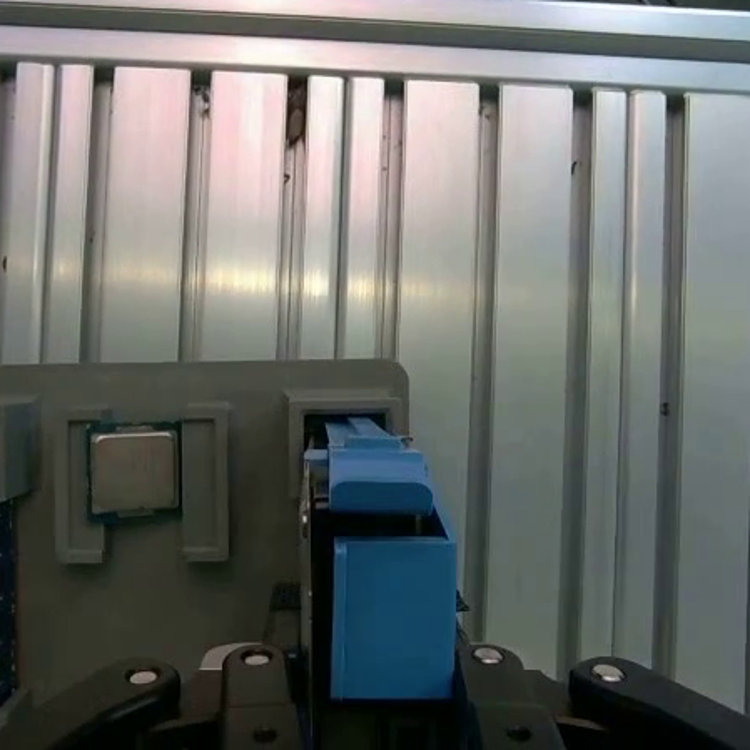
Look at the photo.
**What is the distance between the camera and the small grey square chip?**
The camera is 0.250 m from the small grey square chip.

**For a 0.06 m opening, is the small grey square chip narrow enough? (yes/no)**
Yes

